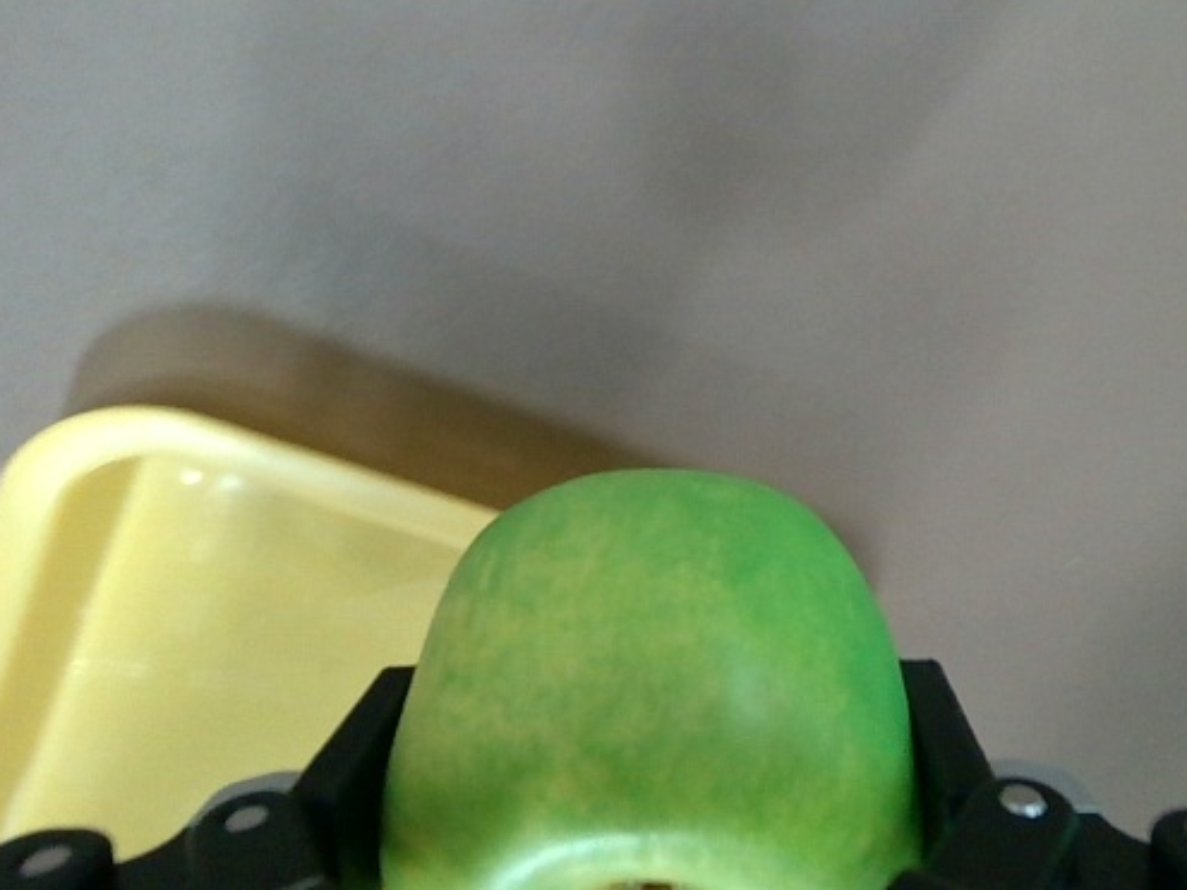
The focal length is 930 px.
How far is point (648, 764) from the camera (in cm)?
11.3
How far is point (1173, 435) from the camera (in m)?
0.34
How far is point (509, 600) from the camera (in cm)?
12.7
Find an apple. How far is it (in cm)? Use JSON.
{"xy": [655, 723], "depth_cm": 11.4}
